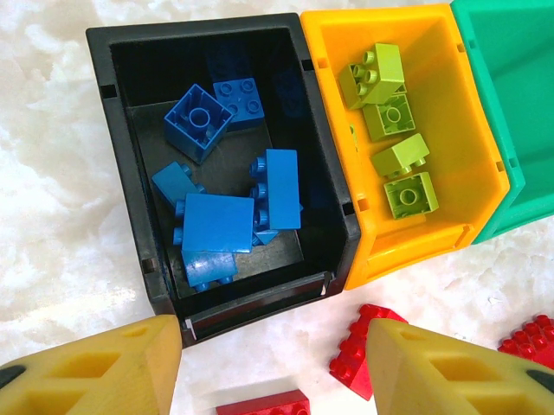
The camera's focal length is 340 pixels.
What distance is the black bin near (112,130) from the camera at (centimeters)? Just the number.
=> 16.8
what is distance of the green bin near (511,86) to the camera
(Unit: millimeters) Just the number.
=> 322
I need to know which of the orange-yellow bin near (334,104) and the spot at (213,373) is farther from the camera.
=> spot at (213,373)
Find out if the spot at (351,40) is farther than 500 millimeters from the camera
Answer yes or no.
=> no
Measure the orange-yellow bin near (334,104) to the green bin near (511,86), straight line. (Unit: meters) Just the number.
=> 0.233
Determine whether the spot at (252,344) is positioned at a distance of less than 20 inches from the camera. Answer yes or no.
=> yes
